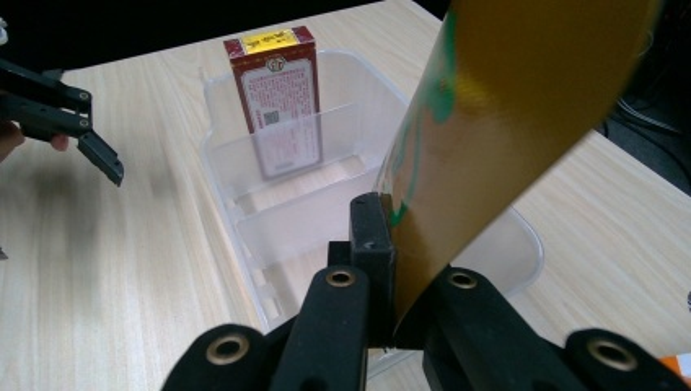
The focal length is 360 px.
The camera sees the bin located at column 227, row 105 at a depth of 28.4 centimeters.
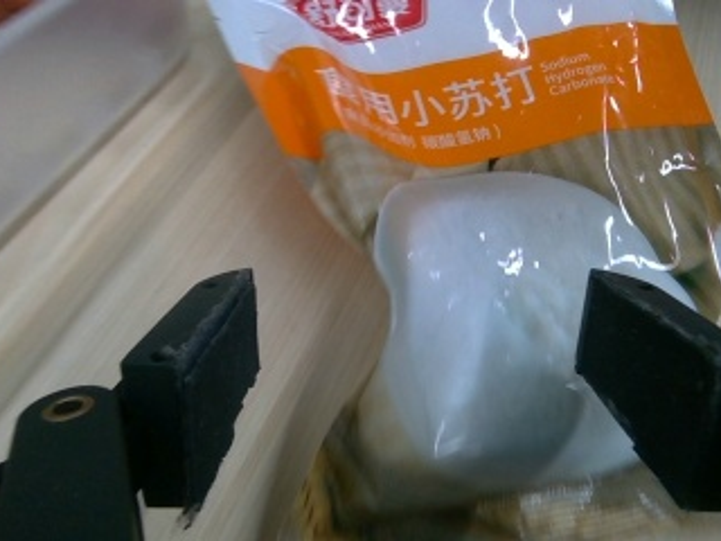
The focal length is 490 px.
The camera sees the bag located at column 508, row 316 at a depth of 10.9 centimeters.
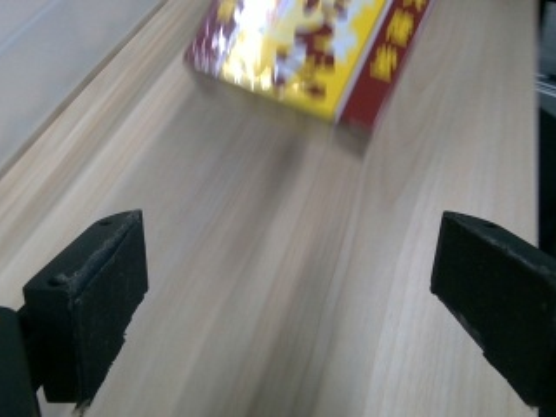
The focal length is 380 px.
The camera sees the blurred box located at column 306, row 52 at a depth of 10.5 centimeters.
